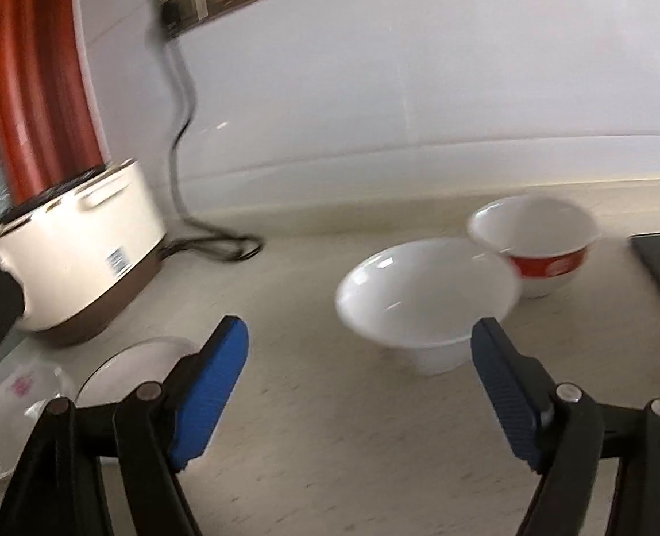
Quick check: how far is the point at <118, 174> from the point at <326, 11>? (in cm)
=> 31.8
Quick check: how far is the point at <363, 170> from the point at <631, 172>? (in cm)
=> 33.0
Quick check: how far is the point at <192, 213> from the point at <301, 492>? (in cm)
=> 46.0
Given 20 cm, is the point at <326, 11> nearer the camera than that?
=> No.
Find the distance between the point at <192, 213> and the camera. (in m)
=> 0.530
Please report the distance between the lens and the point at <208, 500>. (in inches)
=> 7.0
